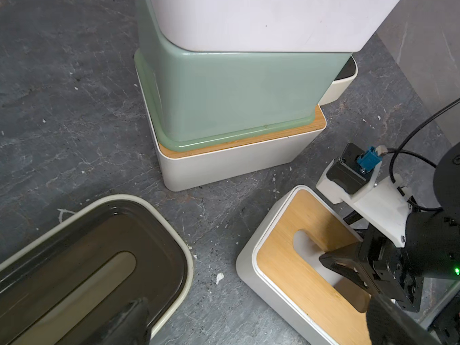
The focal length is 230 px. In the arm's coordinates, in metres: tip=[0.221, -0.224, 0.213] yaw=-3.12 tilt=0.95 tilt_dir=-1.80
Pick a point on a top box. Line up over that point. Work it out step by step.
Top box: pixel (207, 20)
Where the gripper would land: (205, 305)
Offset right in the picture: about -0.037 m
Offset up in the picture: about 0.142 m
Picture right, in the arm's axes = (cos(yaw), sin(yaw)) = (cos(-3.12), sin(-3.12)) = (-1.000, -0.022)
Picture up, in the arm's axes = (-sin(yaw), cos(yaw)) = (0.022, -1.000)
Move = offset right * picture right + offset up * picture up = -0.037 * (-1.000, -0.022) + 0.142 * (0.022, -1.000) = (0.040, -0.141) m
New position = tip + move = (0.221, -0.224) + (0.040, -0.141) = (0.261, -0.365) m
Length of the move = sqrt(0.040^2 + (-0.141)^2) = 0.147 m
Lined up before moving (within 0.02 m)? 0.147 >= 0.02, so no
